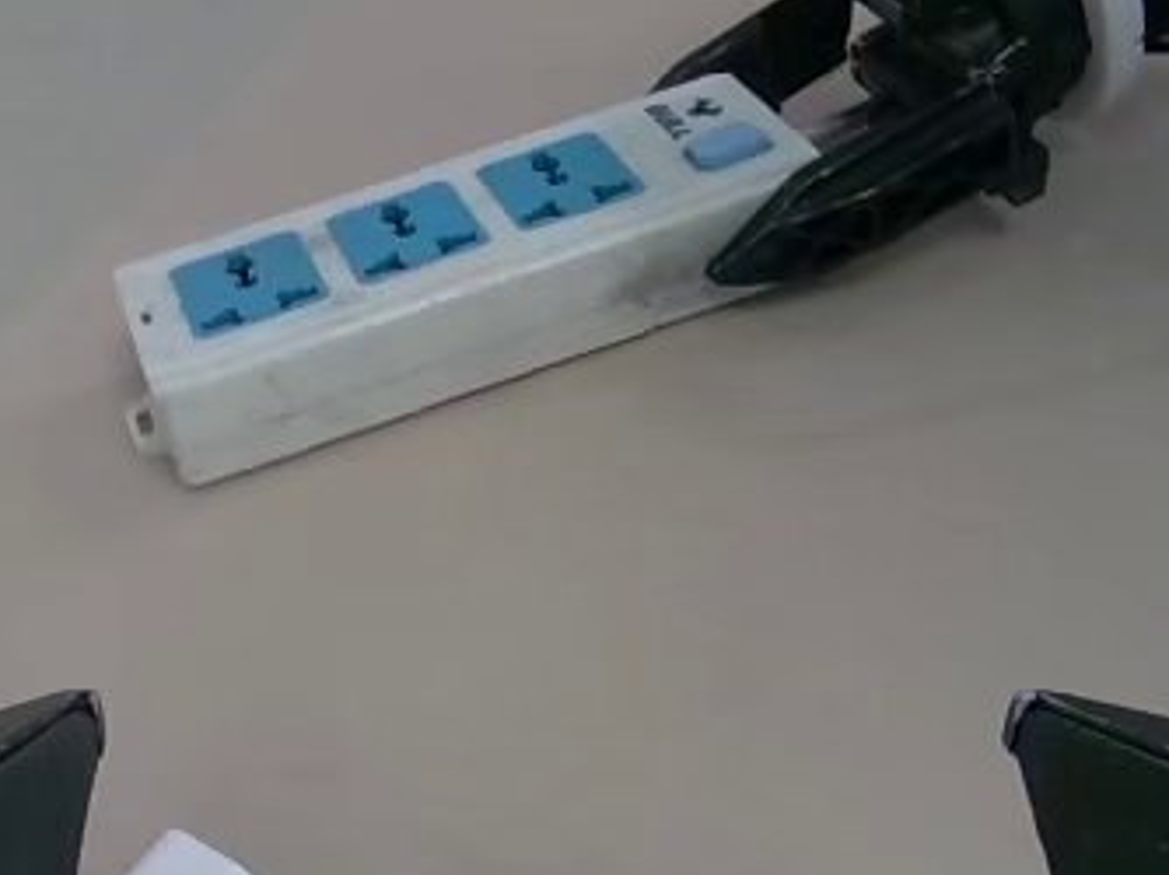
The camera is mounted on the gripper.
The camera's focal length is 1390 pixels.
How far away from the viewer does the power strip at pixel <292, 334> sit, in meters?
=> 0.324 meters.
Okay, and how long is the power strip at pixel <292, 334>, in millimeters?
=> 162 millimeters.
